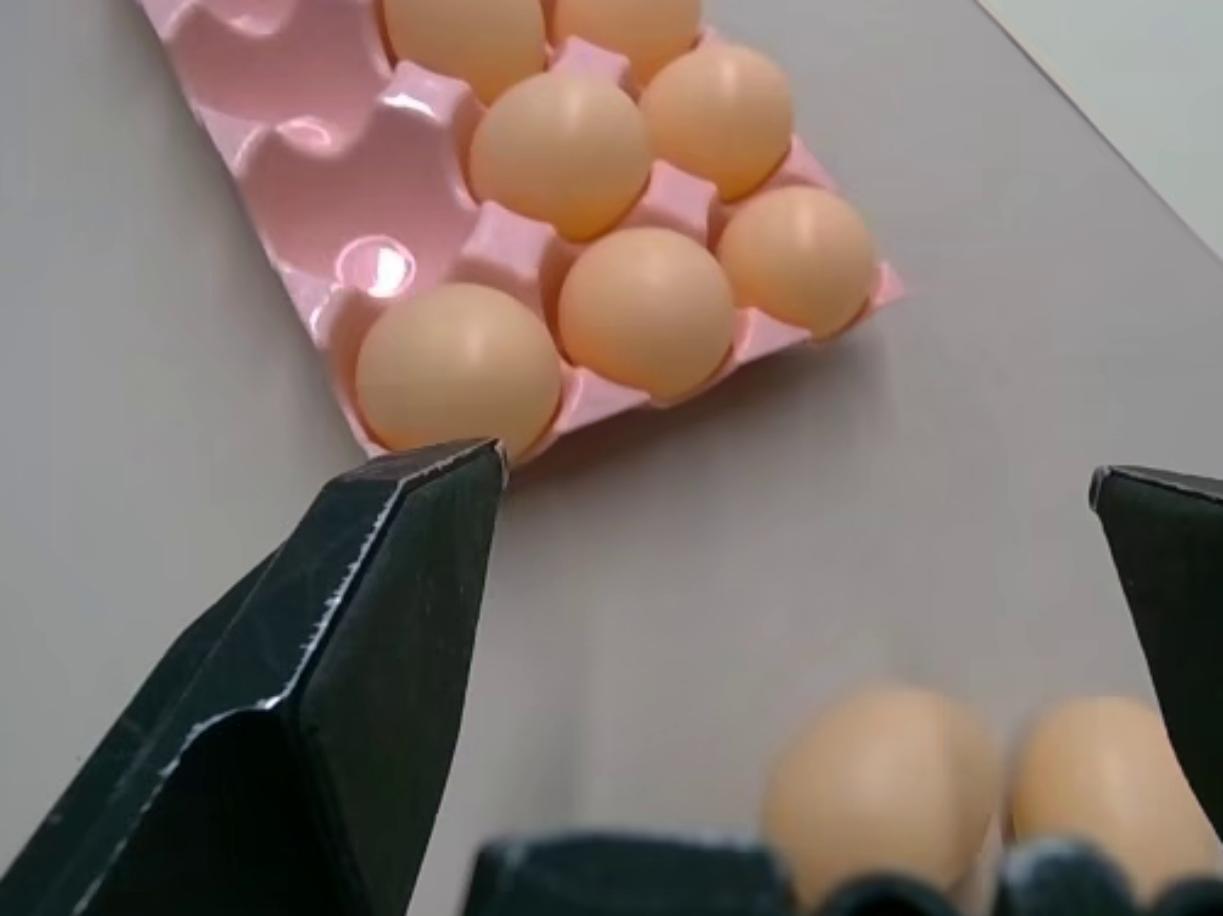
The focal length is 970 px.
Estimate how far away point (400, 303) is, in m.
0.197
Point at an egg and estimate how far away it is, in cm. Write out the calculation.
Position in the image: (646, 320)
Edge pixels: (565, 277), (732, 339)
Apparent size = sqrt((732 - 565)**2 + (339 - 277)**2) = 178 px
Actual size ~ 3.9 cm
Depth = focal length * actual size / apparent size = 970 * 3.9 / 178 = 21.3 cm
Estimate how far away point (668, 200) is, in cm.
23.5
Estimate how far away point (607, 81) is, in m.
0.254
